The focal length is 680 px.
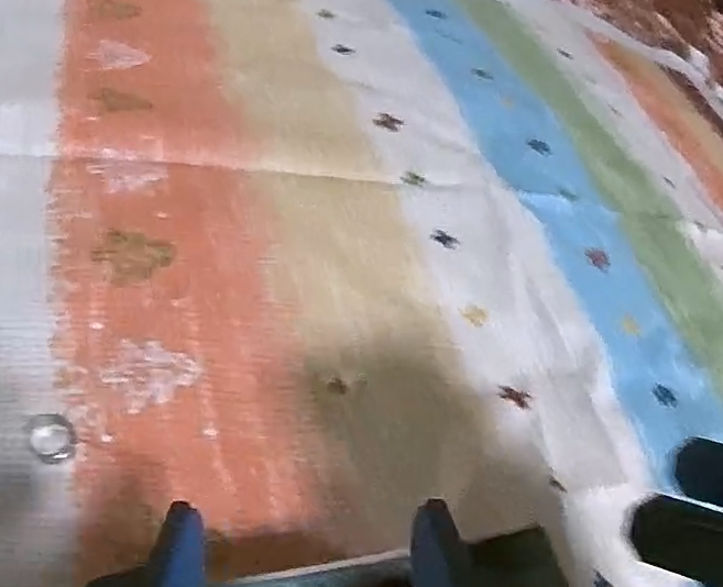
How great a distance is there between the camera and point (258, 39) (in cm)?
52.1

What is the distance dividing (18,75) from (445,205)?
11.74 inches

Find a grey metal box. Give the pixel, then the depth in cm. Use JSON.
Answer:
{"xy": [295, 580], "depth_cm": 19.0}

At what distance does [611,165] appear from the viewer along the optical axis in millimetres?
607

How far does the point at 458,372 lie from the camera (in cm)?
36.0

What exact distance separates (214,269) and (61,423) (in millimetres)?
119

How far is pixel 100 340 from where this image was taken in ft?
0.943

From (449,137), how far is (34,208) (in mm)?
315

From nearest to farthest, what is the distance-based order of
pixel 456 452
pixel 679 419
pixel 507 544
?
pixel 507 544 < pixel 456 452 < pixel 679 419

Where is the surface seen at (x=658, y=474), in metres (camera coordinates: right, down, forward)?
(0.177, 0.102, 0.361)

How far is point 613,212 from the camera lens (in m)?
0.547

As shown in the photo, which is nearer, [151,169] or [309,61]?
[151,169]

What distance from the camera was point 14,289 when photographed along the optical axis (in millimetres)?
286

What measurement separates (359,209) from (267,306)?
0.108 metres

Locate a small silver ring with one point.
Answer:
(53, 441)

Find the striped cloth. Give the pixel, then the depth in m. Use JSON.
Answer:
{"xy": [185, 161], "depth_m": 0.389}

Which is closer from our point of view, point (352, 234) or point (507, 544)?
point (507, 544)

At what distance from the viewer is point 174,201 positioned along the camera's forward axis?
364 millimetres

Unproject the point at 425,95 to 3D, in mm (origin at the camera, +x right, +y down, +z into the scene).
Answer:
(55, -167, 550)

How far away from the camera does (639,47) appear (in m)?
0.955
